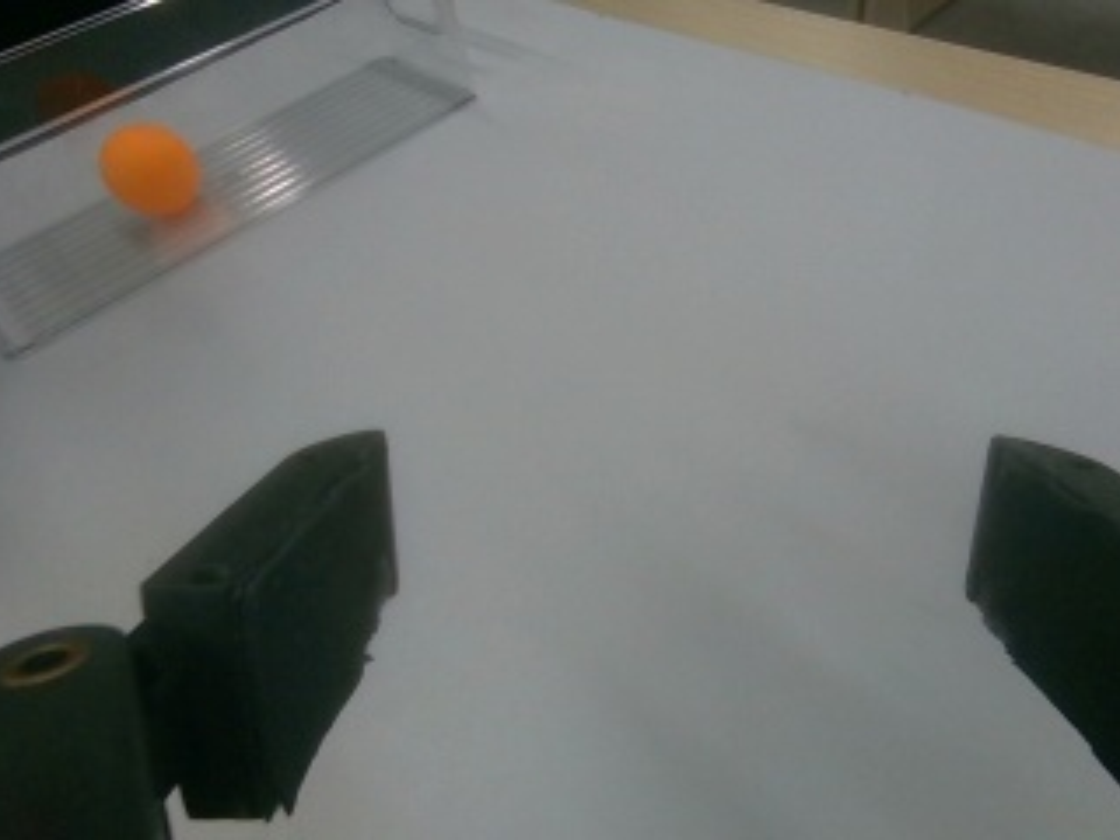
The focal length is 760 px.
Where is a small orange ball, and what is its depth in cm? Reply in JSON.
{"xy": [152, 166], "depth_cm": 34.1}
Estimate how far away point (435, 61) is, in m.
0.382
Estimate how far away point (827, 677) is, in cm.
18.8
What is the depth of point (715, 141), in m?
0.351
